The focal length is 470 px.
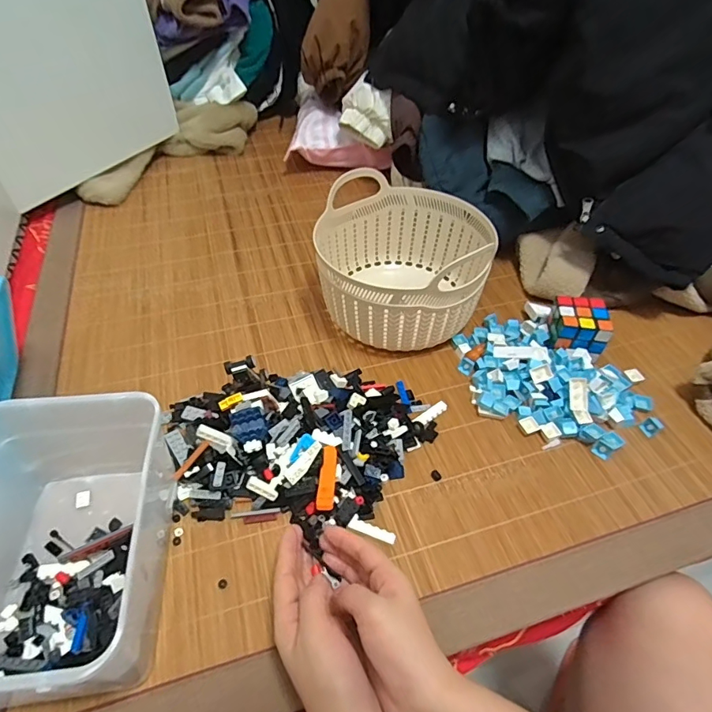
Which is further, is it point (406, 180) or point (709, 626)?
point (406, 180)

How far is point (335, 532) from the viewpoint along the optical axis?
40.8 centimetres

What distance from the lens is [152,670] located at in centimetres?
37.8

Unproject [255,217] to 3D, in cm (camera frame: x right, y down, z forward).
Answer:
(-18.1, -24.9, 83.5)

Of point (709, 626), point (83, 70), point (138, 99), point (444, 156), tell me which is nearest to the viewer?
point (709, 626)

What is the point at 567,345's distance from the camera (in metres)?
0.592

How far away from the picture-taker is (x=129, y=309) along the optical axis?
665 millimetres

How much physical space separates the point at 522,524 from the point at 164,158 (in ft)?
3.155

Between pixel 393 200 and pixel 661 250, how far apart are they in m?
0.360

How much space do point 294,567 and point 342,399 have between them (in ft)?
0.678

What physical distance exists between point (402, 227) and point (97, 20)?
63.2 cm

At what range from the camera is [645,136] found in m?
0.602

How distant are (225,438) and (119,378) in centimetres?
19.1

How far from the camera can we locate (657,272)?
613mm

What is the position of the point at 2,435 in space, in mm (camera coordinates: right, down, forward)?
(-312, 70, 411)

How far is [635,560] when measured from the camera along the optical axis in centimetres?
44.3

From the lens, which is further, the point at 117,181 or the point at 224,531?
the point at 117,181

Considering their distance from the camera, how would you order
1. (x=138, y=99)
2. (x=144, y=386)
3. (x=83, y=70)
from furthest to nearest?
(x=138, y=99), (x=83, y=70), (x=144, y=386)

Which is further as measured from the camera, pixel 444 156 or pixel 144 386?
pixel 444 156

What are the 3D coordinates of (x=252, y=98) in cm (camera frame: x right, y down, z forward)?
(-23.2, -57.7, 104.2)

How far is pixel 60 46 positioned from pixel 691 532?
1.100m

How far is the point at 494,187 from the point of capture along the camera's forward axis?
699 mm

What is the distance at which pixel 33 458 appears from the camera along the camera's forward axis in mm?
449
